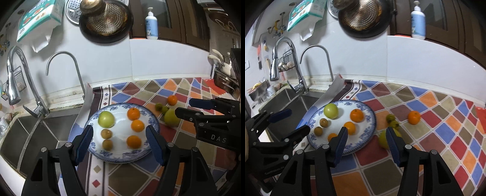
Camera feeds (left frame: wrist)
Question: Quick one: depth of the large yellow-green fruit at pixel (171, 117) (mm)?
Answer: 223

Question: Looking at this photo, what's the depth of the blue-and-white plate at pixel (152, 119) (mm)?
Answer: 263

Question: How far would I have to move to get from the large yellow-green fruit at pixel (171, 117) to the orange at pixel (172, 99) in a straight line (mm)?
Answer: 115

Question: Which is farther out, point (113, 156) or the green apple at pixel (105, 119)?
Answer: green apple at pixel (105, 119)

Question: Tell me the distance from the viewpoint to point (49, 79). In mm, please.
Answer: 388

Question: The paper sheet at pixel (87, 104) — depth (mm)?
Answer: 349

